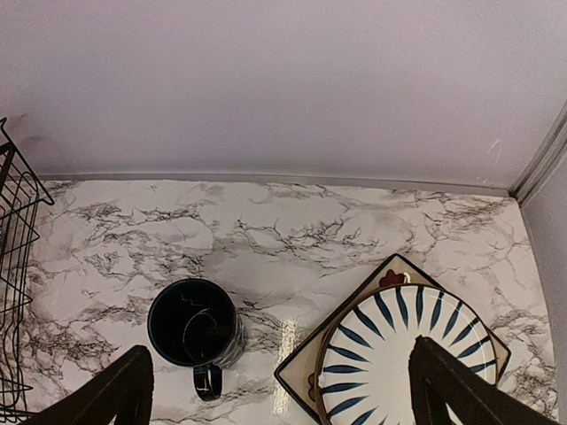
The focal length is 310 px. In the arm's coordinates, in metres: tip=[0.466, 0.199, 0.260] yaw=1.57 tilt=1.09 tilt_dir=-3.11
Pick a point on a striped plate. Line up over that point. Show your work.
Striped plate: pixel (363, 378)
Spot straight below the gripper: (293, 392)
Offset right in the image ~ 0.072 m
Offset up in the image ~ 0.008 m
Image right, in the arm's axes = (cos(yaw), sin(yaw)) = (cos(1.57), sin(1.57)) = (0.001, 1.000)
Image up, in the arm's axes = (-sin(yaw), cos(yaw)) = (-1.000, 0.001)
Move = offset right * image right + offset up * image up = 0.072 * (0.001, 1.000) + 0.008 * (-1.000, 0.001) = (-0.008, 0.072) m
Target = tip + move = (0.466, 0.199) + (-0.008, 0.072) = (0.458, 0.271) m
Length of the move = sqrt((-0.008)**2 + 0.072**2) = 0.072 m
Lined up before the move (within 0.02 m)? 0.072 >= 0.02, so no
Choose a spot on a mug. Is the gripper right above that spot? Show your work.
Mug: pixel (196, 327)
Spot straight below the gripper: (293, 392)
Offset right in the image ~ -0.113 m
Offset up in the image ~ 0.076 m
Image right, in the arm's axes = (cos(yaw), sin(yaw)) = (cos(1.57), sin(1.57)) = (0.001, 1.000)
Image up, in the arm's axes = (-sin(yaw), cos(yaw)) = (-1.000, 0.001)
Move = offset right * image right + offset up * image up = -0.113 * (0.001, 1.000) + 0.076 * (-1.000, 0.001) = (-0.076, -0.113) m
Target = tip + move = (0.466, 0.199) + (-0.076, -0.113) = (0.390, 0.086) m
Length of the move = sqrt((-0.076)**2 + (-0.113)**2) = 0.136 m
Lined up (within 0.02 m)? 0.136 >= 0.02, so no
